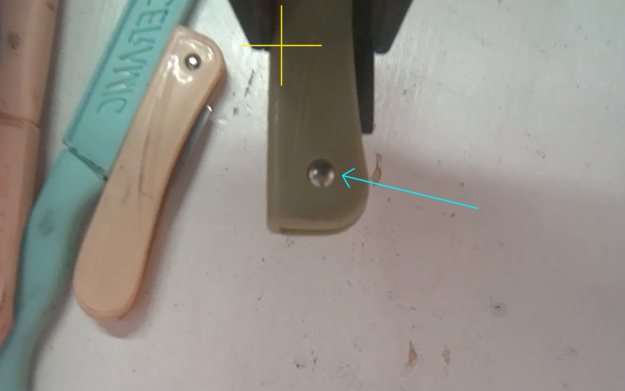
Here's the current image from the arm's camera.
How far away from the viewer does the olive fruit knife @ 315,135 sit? The z-distance from the camera to the olive fruit knife @ 315,135 is 8.5 cm.
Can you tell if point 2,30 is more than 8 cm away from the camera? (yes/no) yes
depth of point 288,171 From the lens, point 288,171 is about 8.4 cm away.
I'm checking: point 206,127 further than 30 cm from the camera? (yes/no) no
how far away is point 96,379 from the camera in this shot The distance from the camera to point 96,379 is 13.5 cm.
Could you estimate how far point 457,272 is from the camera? From the viewpoint of this photo, point 457,272 is 13.9 cm away.
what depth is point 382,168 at In camera coordinates, point 382,168 has a depth of 14.8 cm.
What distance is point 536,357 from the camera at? Point 536,357 lies at roughly 13.2 cm from the camera.
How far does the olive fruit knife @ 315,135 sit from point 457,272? The segment joining point 457,272 and the olive fruit knife @ 315,135 has a length of 8.3 cm.
